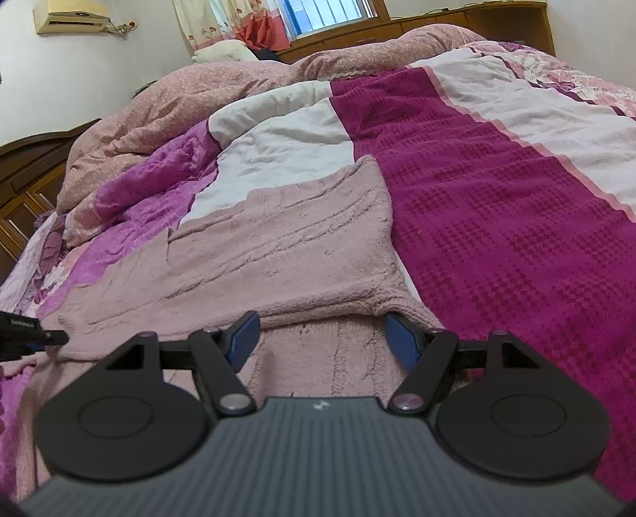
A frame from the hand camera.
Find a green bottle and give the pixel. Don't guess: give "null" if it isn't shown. null
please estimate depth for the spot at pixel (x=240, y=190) ~42.3 centimeters
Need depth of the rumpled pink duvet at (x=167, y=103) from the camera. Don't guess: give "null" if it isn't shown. ~72.5 centimeters
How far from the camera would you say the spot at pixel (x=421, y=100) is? ~42.1 centimeters
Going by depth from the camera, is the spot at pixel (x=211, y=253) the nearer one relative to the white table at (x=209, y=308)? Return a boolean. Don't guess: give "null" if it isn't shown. null
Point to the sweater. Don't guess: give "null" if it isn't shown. (x=278, y=247)
